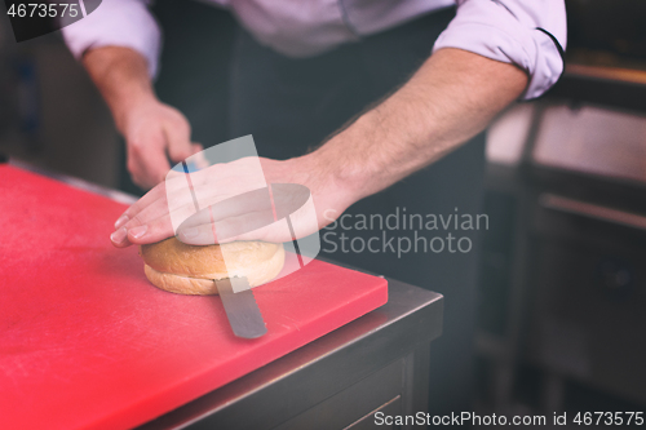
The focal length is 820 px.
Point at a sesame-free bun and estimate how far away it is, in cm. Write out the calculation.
Pixel: (209, 264)
Edges: (144, 267), (283, 261)
Size in the image = sqrt((283 - 144)^2 + (267 - 261)^2) = 139 px
Actual size: about 11.0 cm
Distance from the camera = focal length * actual size / size in the image = 820 * 11.0 / 139 = 64.9 cm
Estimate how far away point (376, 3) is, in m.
0.88
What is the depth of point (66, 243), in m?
0.75
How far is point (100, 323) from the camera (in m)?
0.61
